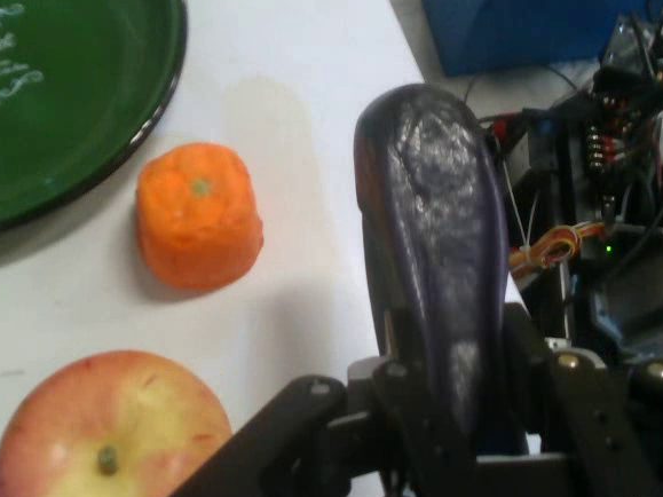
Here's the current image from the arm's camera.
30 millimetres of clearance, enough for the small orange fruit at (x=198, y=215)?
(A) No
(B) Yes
(A)

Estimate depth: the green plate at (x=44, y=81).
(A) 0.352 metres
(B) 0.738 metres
(A)

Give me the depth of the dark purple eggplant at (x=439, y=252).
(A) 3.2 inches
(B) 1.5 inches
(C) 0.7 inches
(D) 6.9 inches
(D)

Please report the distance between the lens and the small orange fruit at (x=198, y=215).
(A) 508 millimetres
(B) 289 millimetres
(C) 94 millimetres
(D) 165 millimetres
(B)

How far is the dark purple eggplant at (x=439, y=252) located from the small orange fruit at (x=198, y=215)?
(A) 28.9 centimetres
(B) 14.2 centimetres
(B)

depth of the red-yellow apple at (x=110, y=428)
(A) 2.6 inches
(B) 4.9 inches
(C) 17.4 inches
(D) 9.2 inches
(D)

